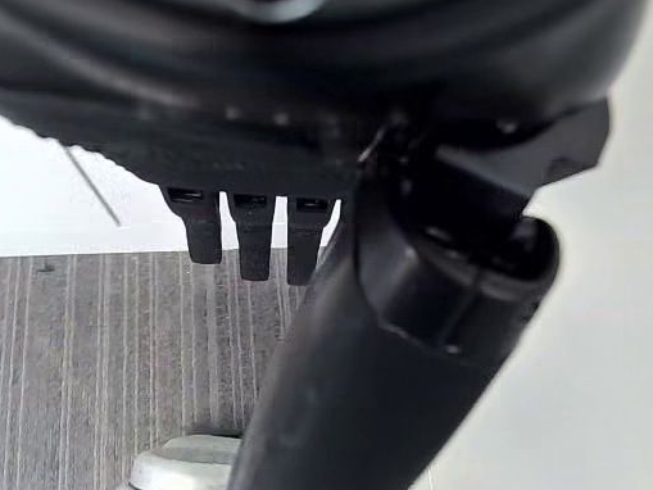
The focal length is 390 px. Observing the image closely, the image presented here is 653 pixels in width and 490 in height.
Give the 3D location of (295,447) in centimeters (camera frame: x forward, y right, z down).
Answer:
(6.4, -0.5, 3.5)

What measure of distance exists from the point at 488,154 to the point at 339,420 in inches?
1.75

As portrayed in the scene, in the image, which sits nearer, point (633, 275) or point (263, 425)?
point (263, 425)

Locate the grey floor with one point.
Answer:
(0, 405)

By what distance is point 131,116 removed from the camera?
5.4 cm

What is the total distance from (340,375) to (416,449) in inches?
0.76

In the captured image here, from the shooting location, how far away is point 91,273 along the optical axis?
62.4 cm

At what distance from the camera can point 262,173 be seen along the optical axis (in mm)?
73

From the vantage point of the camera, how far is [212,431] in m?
0.570

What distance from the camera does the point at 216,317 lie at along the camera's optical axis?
0.631m

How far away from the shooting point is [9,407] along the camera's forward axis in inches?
21.28

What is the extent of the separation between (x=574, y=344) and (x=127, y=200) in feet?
1.636

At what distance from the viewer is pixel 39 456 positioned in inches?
20.68

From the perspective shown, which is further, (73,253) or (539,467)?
(73,253)

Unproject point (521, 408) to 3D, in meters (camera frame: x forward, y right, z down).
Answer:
(0.303, 0.153, 0.129)

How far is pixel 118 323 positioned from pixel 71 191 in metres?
0.232

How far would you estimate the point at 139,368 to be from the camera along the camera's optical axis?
0.586 metres

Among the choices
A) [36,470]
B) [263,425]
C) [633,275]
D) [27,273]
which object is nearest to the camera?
[263,425]
